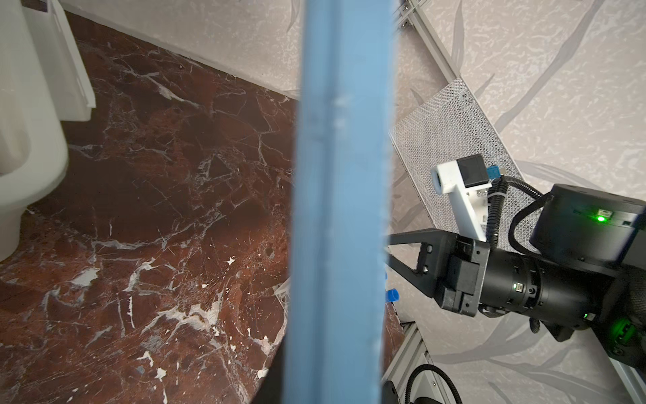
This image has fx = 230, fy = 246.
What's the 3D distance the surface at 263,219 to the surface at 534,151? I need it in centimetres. 58.2 centimetres
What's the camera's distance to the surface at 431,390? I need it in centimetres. 57.8 centimetres
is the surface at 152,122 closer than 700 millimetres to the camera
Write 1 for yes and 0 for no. 1
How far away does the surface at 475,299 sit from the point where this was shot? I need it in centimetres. 20.3 centimetres
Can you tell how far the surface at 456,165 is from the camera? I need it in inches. 9.5 inches
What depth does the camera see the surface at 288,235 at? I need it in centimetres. 45.6 centimetres
